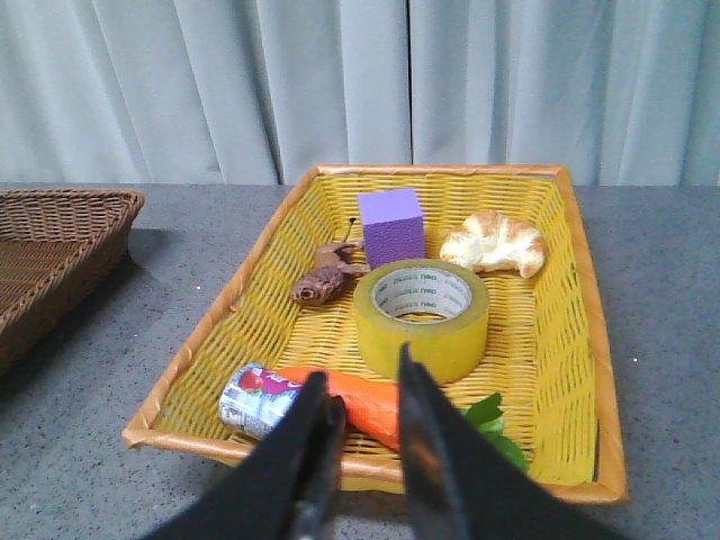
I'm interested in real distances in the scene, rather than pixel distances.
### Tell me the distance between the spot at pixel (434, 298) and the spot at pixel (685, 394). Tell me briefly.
approx 8 in

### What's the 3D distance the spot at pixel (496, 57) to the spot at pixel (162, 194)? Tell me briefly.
The distance is about 19 in.

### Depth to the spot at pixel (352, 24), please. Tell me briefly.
I'd say 26 in.

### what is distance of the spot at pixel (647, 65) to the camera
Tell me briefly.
About 24 in from the camera.

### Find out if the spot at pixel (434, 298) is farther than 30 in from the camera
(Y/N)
N

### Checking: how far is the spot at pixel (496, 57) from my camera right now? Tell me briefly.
Depth: 26 in.

